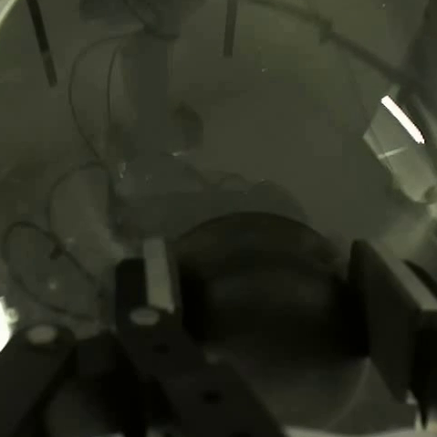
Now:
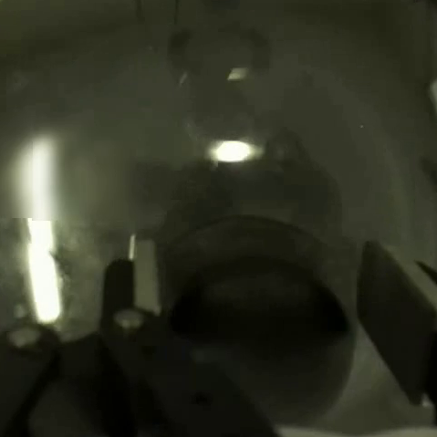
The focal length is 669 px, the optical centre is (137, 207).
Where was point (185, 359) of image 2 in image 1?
on the gripper
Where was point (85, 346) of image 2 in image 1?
on the gripper
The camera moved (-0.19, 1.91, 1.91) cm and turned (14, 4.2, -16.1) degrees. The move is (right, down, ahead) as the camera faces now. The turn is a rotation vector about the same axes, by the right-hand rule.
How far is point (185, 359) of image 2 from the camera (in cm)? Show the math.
Same point in image 1: it moves with the camera, so can't triangulate
Depth by eye ≈ 11.1 cm
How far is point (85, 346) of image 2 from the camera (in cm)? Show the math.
Same point in image 1: it moves with the camera, so can't triangulate
Depth by eye ≈ 12.4 cm
